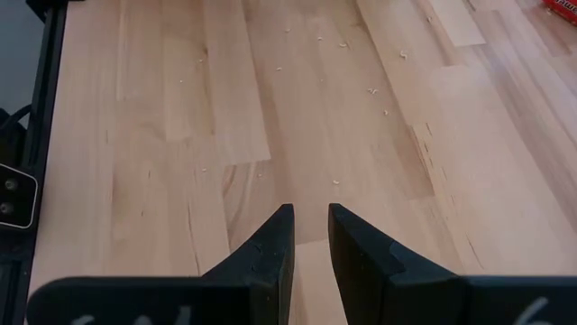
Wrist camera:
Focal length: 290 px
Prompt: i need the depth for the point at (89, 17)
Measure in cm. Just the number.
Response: 32.5

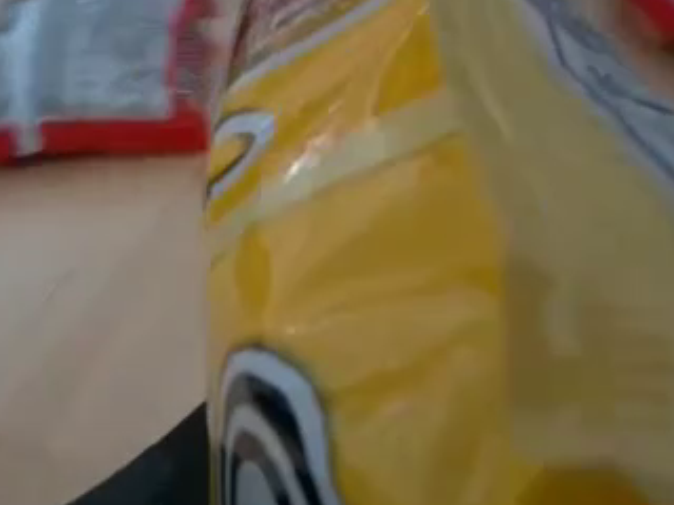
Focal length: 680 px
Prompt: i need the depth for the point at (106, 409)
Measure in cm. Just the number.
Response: 19.1

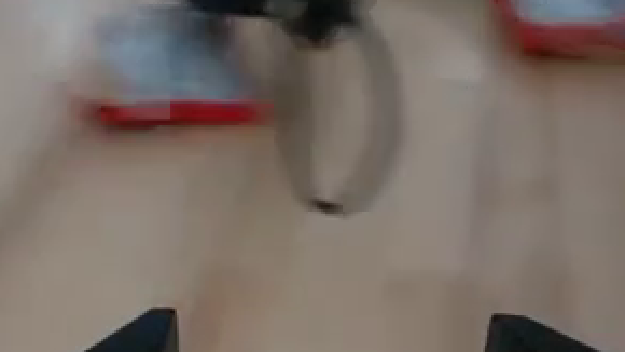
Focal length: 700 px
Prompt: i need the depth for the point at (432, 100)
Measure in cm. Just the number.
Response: 54.2

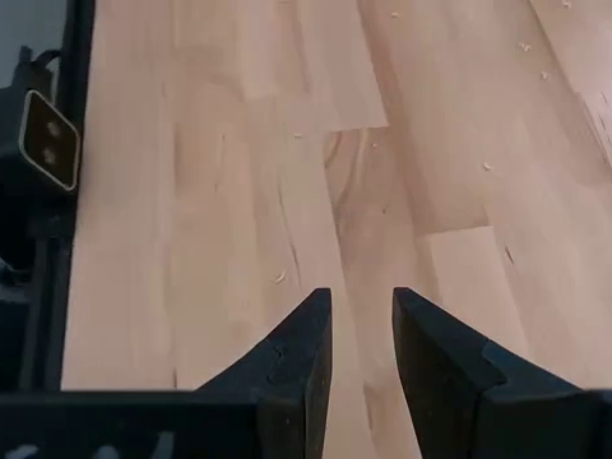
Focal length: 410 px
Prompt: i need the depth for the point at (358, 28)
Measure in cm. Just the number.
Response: 30.7

